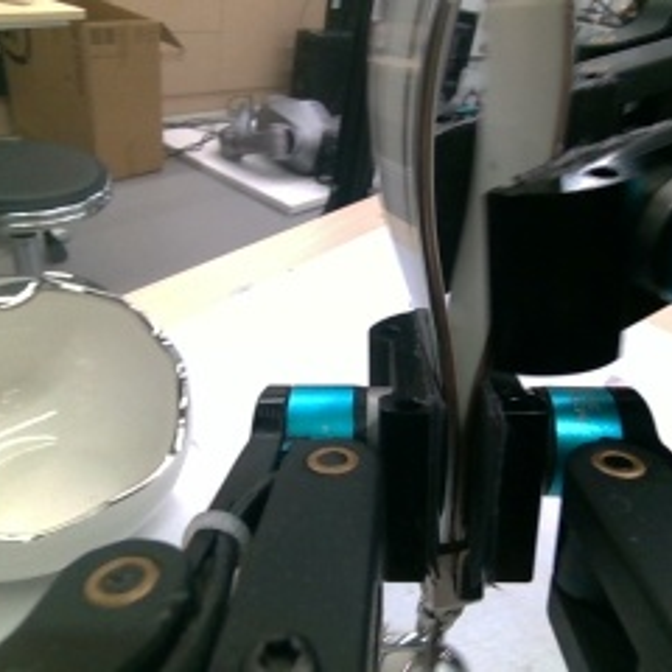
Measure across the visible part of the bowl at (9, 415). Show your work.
Real size ~ 12.5 cm
Edges: (8, 278), (8, 578)
Apparent size = 578 - 278 = 300 px
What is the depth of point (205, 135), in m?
2.67
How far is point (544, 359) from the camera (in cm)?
8.0
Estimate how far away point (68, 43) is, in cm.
193.4
